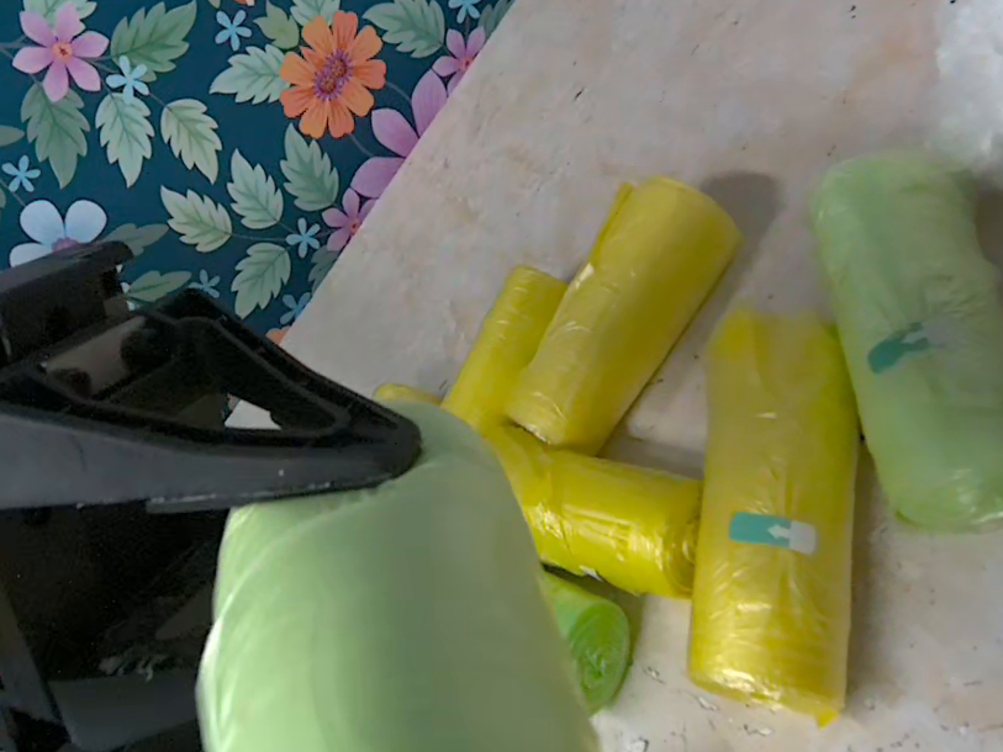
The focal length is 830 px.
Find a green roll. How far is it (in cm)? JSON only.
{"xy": [957, 427], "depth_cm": 26.4}
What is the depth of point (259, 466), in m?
0.130
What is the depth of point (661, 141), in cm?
49.3
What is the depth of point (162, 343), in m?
0.166
